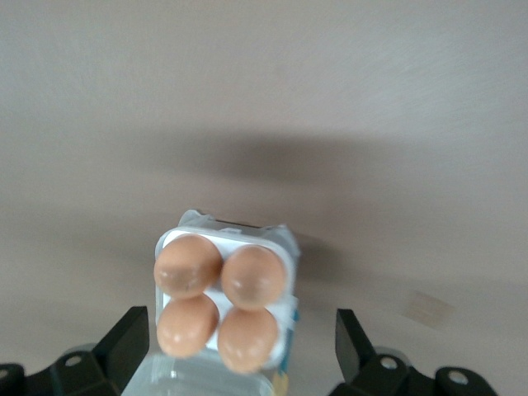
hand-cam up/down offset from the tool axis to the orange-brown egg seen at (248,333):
3 centimetres down.
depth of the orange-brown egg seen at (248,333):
21 centimetres.
